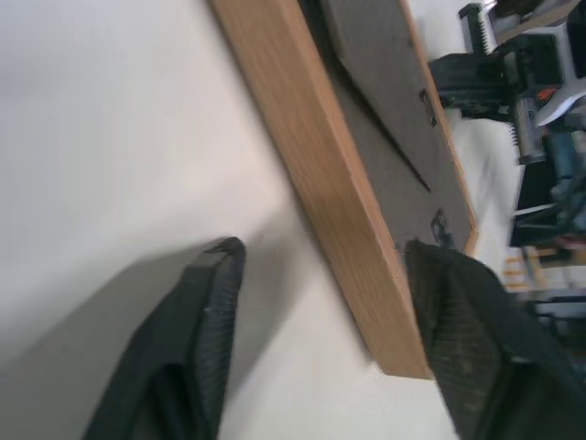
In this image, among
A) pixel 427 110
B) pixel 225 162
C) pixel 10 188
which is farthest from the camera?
pixel 427 110

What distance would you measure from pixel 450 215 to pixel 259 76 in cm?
13.4

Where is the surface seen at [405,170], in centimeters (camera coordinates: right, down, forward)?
(4.7, -2.1, 15.1)

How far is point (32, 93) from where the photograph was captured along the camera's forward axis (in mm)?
73

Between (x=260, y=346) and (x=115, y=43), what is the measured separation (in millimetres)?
90

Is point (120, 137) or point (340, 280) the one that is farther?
point (340, 280)

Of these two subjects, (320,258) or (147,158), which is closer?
(147,158)

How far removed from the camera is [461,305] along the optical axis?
69 millimetres

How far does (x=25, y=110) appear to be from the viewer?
72mm

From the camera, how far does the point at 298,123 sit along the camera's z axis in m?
0.115

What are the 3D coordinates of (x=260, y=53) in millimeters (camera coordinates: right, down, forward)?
(-10, -51, 110)

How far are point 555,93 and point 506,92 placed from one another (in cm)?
2.8

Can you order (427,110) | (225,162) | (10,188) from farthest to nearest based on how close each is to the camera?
(427,110) → (225,162) → (10,188)

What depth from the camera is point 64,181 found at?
7.5cm

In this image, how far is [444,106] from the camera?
238mm

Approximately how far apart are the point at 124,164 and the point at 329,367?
9.5 centimetres

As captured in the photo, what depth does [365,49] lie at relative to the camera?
130 millimetres

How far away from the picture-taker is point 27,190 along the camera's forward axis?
2.74 inches

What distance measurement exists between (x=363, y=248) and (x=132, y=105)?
8.2 centimetres

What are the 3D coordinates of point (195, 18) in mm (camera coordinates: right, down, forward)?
(-30, -62, 109)

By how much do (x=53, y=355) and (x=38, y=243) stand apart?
22 millimetres

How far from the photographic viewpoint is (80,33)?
0.272 ft

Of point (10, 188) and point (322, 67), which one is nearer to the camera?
point (10, 188)
